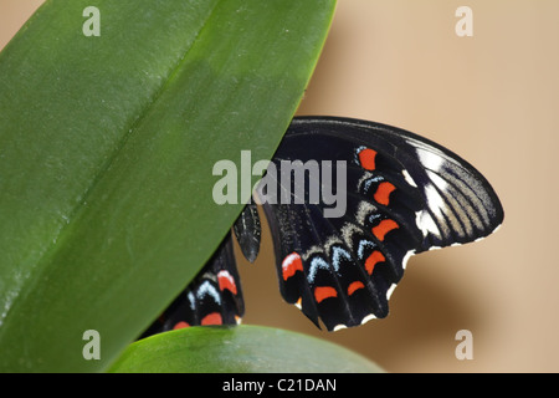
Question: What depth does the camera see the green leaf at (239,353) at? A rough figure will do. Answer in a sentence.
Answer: Its depth is about 20 centimeters.

